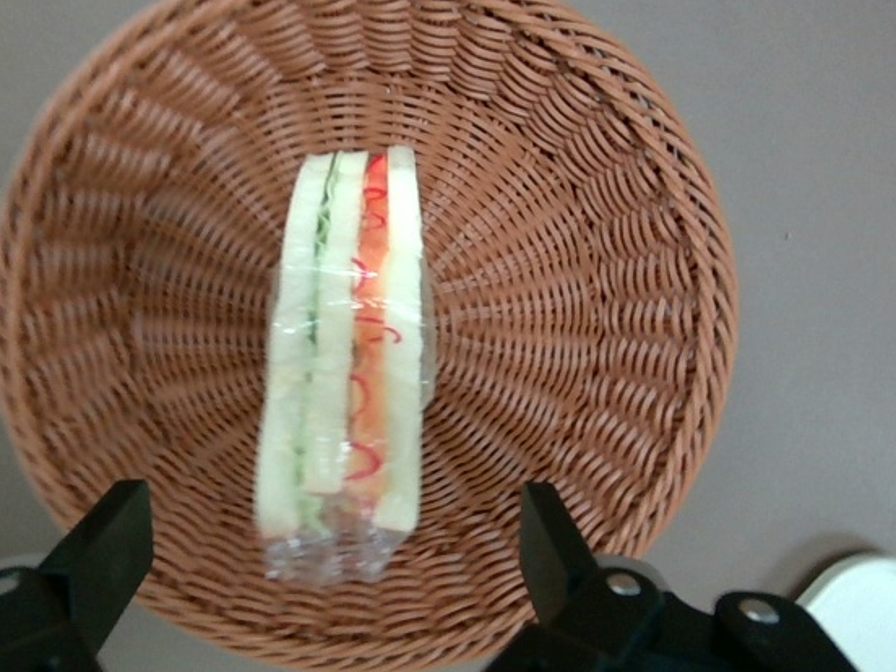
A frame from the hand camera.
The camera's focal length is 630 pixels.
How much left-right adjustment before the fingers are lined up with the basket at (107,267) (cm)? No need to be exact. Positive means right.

-11

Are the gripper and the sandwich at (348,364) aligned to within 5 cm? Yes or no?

Yes

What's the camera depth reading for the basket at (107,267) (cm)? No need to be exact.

28

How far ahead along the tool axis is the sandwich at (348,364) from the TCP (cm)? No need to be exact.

4

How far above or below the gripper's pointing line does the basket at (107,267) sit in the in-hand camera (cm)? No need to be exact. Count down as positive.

-4

